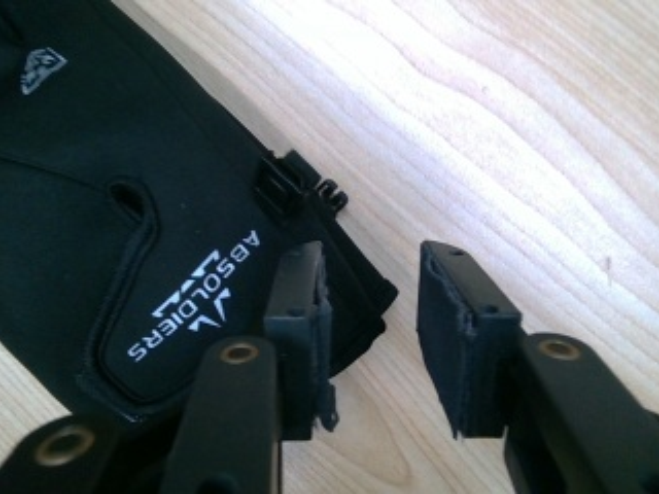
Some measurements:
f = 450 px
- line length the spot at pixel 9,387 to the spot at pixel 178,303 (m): 0.08
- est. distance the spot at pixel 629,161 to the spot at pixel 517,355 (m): 0.12
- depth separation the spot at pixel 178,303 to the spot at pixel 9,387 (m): 0.03
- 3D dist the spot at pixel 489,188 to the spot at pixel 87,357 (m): 0.14
